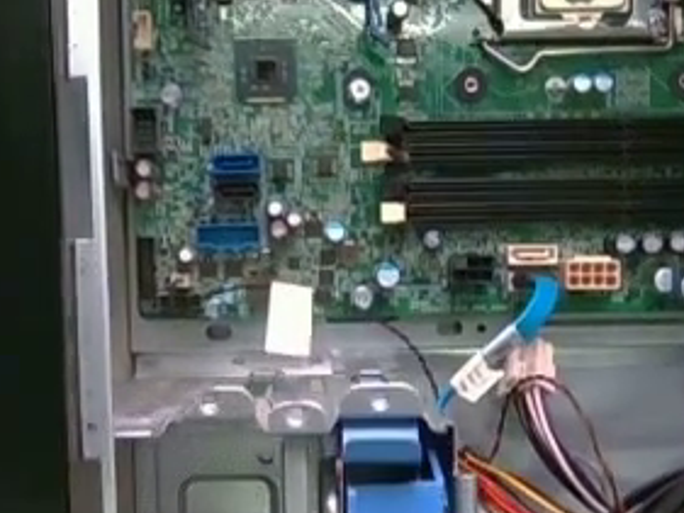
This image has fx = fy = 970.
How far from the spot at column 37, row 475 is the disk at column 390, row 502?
about 0.076 m
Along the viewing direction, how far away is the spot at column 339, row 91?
about 0.355 m
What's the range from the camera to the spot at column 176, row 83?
about 0.353 m
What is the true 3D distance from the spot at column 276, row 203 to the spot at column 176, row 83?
about 0.057 m
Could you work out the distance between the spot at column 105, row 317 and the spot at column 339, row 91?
about 0.181 m
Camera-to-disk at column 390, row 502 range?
about 0.208 m
